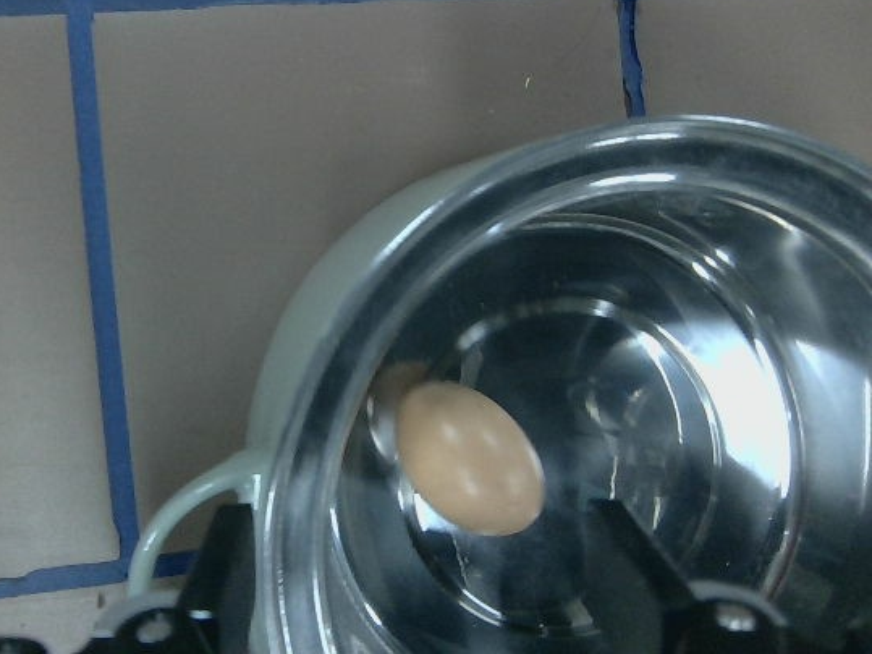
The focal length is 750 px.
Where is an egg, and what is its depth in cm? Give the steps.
Location: (468, 458)
Endpoints: (404, 394), (531, 522)
Apparent size = sqrt((531 - 404)**2 + (522 - 394)**2) = 180 px
True size ~ 6.2 cm
Depth = focal length * true size / apparent size = 750 * 6.2 / 180 = 25.8 cm
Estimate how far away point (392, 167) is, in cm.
33.2
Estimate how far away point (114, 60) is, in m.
0.32
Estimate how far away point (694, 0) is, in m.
0.35
